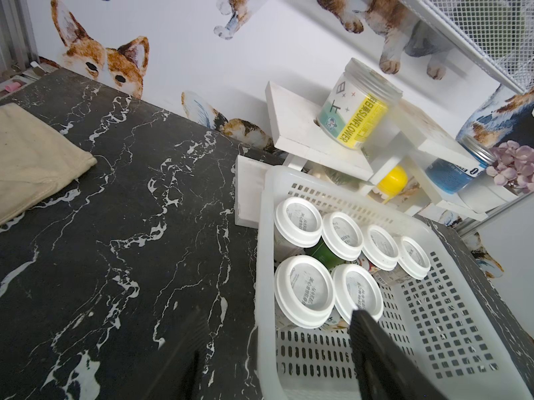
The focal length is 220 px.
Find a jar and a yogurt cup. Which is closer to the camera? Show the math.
Jar: pixel (362, 96), depth ≈ 28.2 cm
Yogurt cup: pixel (304, 288), depth ≈ 23.9 cm
Comparison: 23.9 < 28.2
Closer: yogurt cup
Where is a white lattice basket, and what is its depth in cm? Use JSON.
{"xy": [435, 321], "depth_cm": 35.8}
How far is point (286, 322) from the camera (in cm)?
23.2
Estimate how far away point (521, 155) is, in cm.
36.4
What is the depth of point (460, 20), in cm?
28.8
